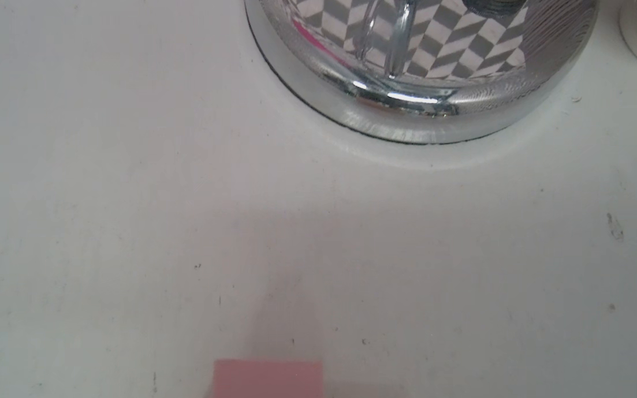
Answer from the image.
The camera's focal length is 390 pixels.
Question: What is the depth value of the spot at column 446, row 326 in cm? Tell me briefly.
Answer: It's 13.8 cm away.

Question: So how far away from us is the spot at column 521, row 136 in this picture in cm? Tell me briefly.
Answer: It's 17.0 cm away.

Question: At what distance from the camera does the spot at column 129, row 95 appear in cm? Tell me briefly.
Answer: The camera is 16.0 cm from the spot at column 129, row 95.

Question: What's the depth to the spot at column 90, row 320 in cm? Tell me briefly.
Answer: The spot at column 90, row 320 sits about 12.5 cm away.

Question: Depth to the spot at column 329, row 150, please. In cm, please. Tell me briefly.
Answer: The camera is 15.9 cm from the spot at column 329, row 150.

